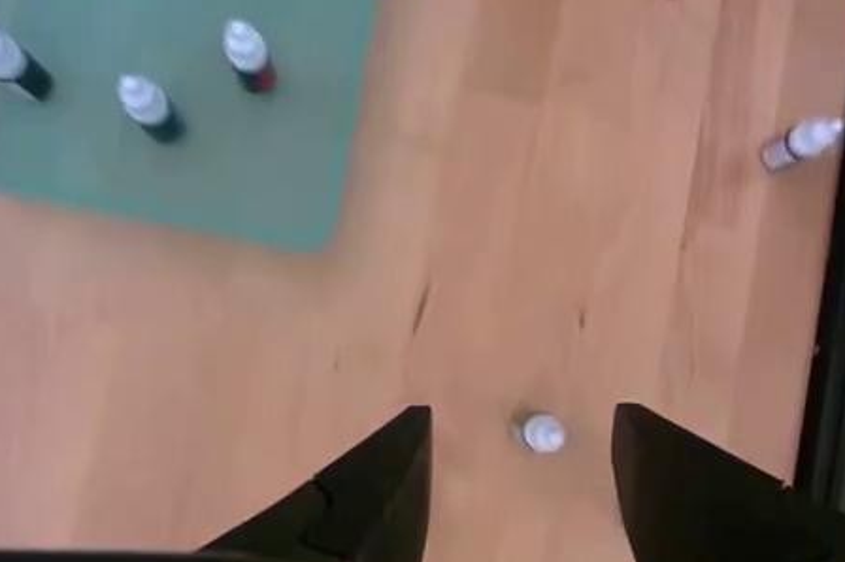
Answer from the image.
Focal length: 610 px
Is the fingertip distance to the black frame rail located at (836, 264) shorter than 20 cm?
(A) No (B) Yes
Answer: A
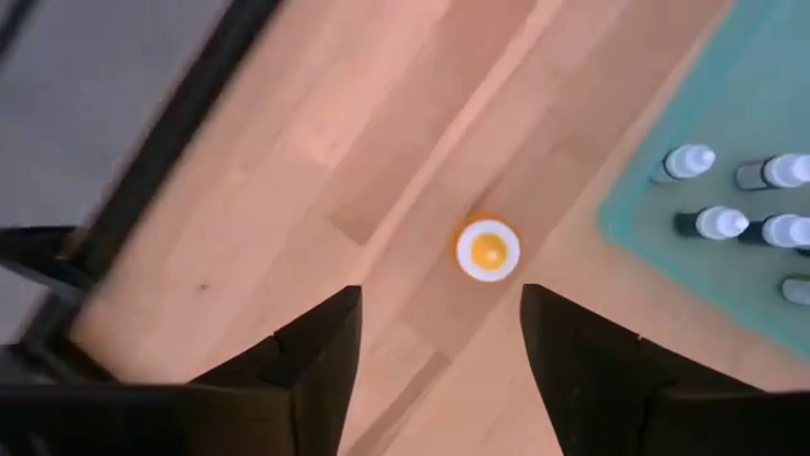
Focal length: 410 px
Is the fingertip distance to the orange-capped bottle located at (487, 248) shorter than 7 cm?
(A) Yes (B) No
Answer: B
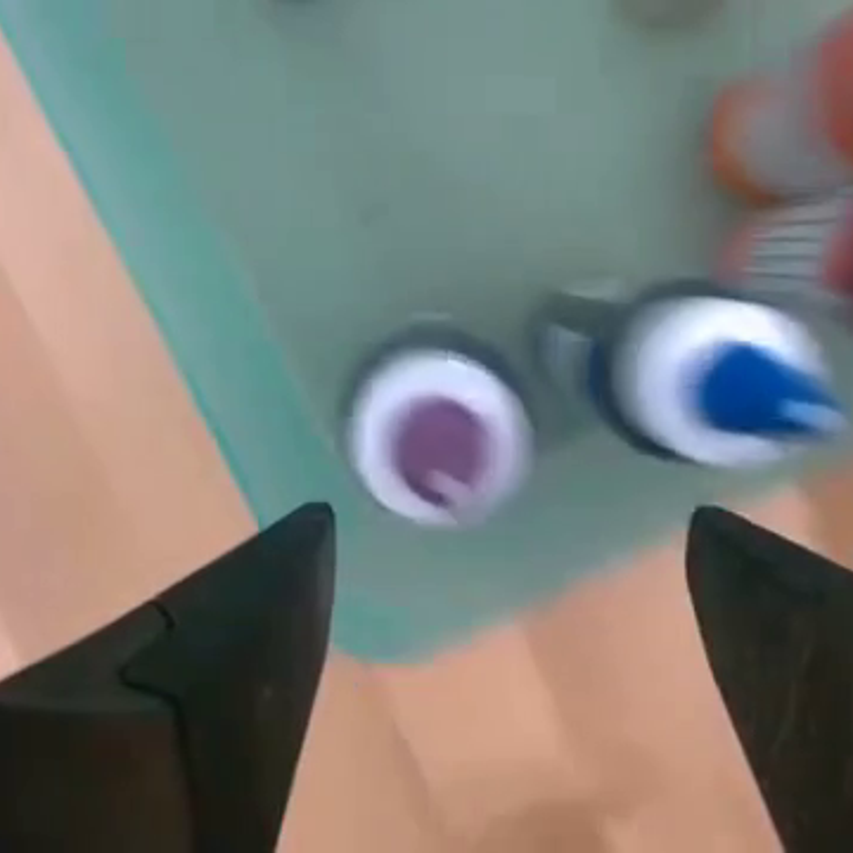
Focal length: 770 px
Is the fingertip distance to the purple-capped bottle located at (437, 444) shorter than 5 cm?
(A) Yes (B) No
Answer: A
